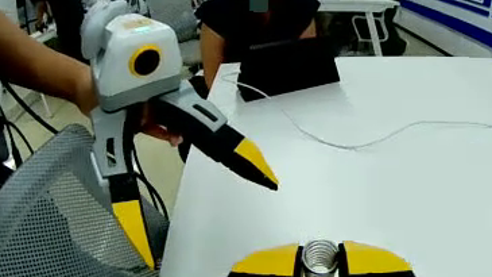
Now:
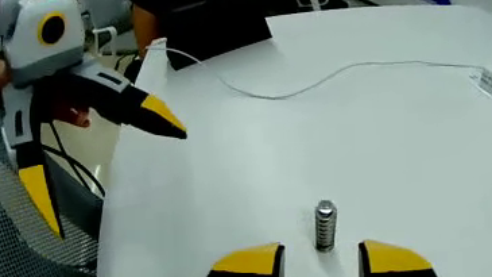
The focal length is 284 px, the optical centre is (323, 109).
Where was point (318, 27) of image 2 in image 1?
[385, 75]
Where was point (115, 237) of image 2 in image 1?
[178, 259]
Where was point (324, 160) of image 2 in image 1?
[386, 215]
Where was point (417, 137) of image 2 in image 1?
[468, 200]
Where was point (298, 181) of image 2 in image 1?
[362, 232]
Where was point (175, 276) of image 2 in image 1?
out of view
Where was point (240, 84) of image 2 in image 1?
[310, 127]
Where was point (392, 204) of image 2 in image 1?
[441, 262]
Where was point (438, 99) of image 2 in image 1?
[491, 164]
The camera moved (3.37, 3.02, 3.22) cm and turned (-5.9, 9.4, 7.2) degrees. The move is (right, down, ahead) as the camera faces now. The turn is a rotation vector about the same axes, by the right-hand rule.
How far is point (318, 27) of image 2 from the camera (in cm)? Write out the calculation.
Same point in image 1: (385, 75)
Lens distortion: small
Without the rotation = (385, 75) rotated by (5.9, -9.4, -7.2) degrees = (332, 41)
Disparity in x = 332 - 318 = 14 px
Pixels from centre = 332 - 323 = 9 px
Depth = (focal length · move right - pixels from centre · move ahead) / disparity = (284 · 3.37 - 9 · 3.22) / 14 = (957.08 - 28.98) / 14 = 928.1 / 14 = 66.3 cm
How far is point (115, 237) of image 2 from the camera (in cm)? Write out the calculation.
Same point in image 1: (178, 259)
Lens distortion: too large to triangulate
Depth by eye ≈ 20.1 cm
